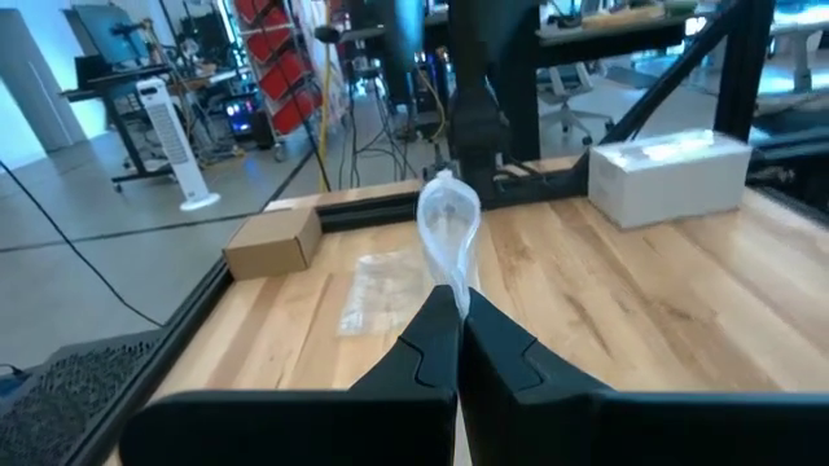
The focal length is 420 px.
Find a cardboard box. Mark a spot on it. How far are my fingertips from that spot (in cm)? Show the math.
Where the fingertips would meet: at (456, 310), depth ≈ 11.0 cm
Cardboard box: at (272, 246), depth ≈ 55.4 cm
Forward = object depth - fingertip depth = 55.4 - 11.0 = 44.4 cm
Right of the fingertips ≈ -20.2 cm
Down from the fingertips ≈ -0.6 cm
Total distance = √(forward² + right² + down²) = √(44.4² + (-20.2)² + (-0.6)²) = 48.8 cm
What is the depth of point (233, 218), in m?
2.83
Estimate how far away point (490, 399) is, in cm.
7.2
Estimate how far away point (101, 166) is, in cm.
470.1
